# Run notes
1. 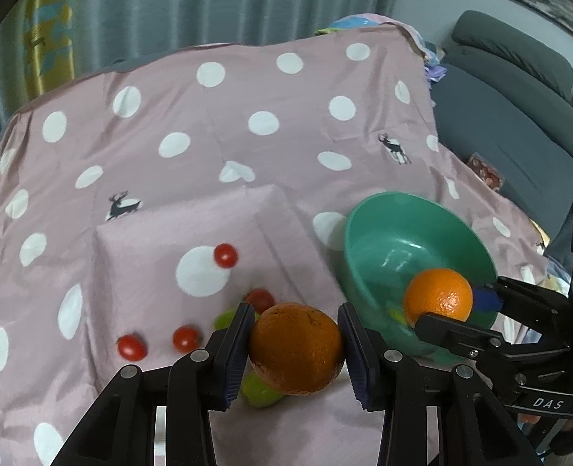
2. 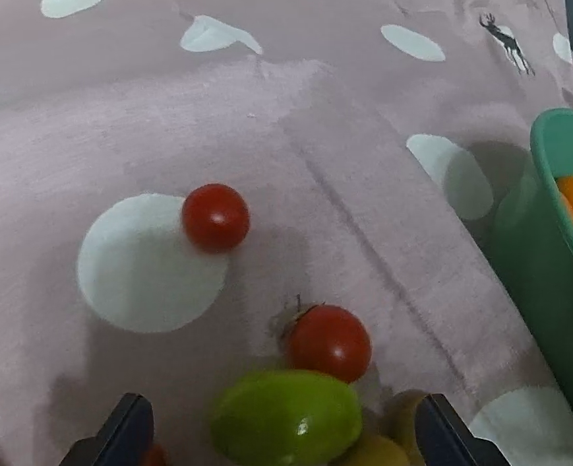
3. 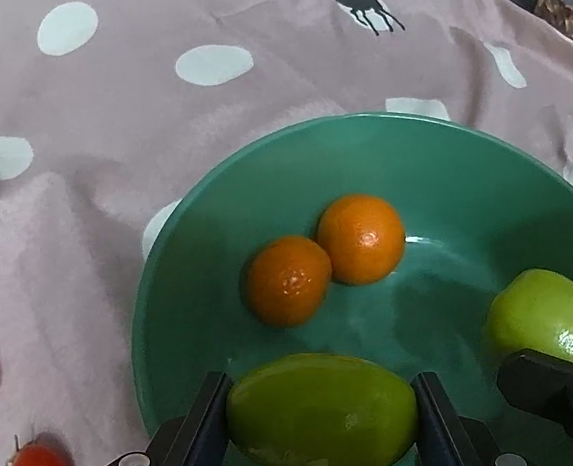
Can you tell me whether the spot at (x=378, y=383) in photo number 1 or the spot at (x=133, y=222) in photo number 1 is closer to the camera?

The spot at (x=378, y=383) in photo number 1.

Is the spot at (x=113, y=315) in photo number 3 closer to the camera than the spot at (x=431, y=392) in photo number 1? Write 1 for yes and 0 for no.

0

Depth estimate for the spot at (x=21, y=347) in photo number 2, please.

Approximately 0.135 metres.

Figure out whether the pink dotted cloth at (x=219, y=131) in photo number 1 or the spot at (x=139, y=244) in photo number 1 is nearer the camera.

The spot at (x=139, y=244) in photo number 1.

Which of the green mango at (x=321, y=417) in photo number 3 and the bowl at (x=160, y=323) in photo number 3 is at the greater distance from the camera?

The bowl.

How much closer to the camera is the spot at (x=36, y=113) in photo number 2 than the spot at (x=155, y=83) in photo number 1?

0.242 metres.

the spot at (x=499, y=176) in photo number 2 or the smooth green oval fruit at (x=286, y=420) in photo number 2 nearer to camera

The smooth green oval fruit at (x=286, y=420) in photo number 2.

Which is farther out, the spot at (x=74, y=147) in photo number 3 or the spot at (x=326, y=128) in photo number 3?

The spot at (x=74, y=147) in photo number 3.

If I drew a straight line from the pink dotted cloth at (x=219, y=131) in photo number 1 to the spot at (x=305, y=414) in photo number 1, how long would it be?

Approximately 0.512 metres.

